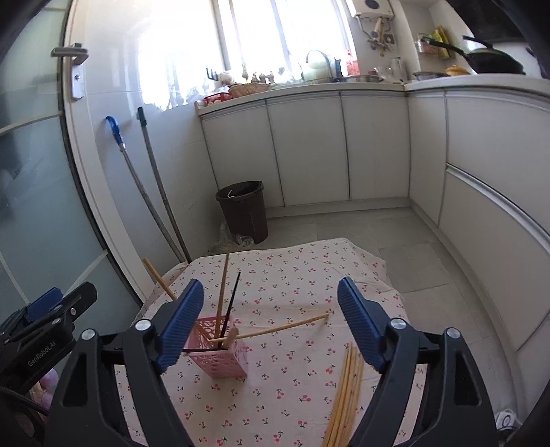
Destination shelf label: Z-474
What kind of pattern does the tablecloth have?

It has small reddish marks scattered over a pale background.

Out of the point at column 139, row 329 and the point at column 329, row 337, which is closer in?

the point at column 139, row 329

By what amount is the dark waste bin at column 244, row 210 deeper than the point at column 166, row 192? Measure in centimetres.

22.7 centimeters

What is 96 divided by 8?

12

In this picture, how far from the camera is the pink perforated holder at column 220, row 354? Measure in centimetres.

25.1 centimeters

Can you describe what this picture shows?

Two dark gripper arms with blue parts reach over a cloth-covered table holding a pink basket and several sticks, in a kitchen with pale cabinets.

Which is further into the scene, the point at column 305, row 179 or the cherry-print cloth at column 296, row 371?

the point at column 305, row 179

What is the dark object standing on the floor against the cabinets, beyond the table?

It is a dark waste bin.

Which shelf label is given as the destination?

Z-474

